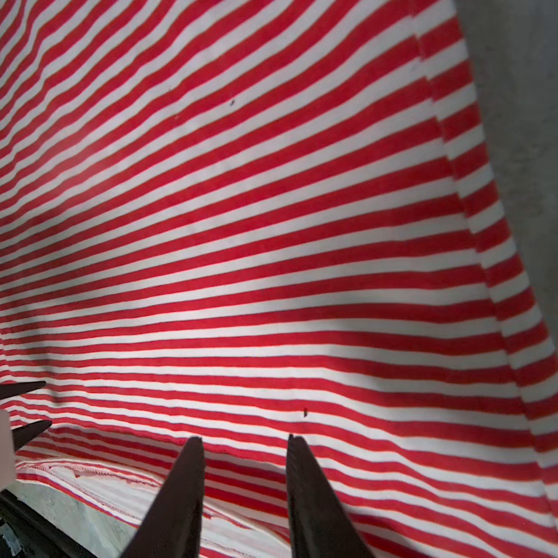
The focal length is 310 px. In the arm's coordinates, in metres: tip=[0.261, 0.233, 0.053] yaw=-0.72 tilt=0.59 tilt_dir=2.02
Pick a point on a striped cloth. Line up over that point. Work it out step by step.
Striped cloth: pixel (208, 184)
Spot straight below the gripper: (293, 382)
Error right in the picture ≈ -0.037 m
Error up in the picture ≈ 0.074 m
Picture right, in the arm's axes = (cos(yaw), sin(yaw)) = (cos(-0.72), sin(-0.72)) = (0.752, -0.659)
Picture up, in the arm's axes = (-sin(yaw), cos(yaw)) = (0.659, 0.752)
Move = error right * picture right + error up * picture up = -0.037 * (0.752, -0.659) + 0.074 * (0.659, 0.752) = (0.021, 0.080) m
Target = tip + move = (0.261, 0.233) + (0.021, 0.080) = (0.282, 0.313) m
Length of the move = sqrt(0.021^2 + 0.080^2) = 0.083 m
Already lined up (within 0.02 m)? 0.083 >= 0.02, so no
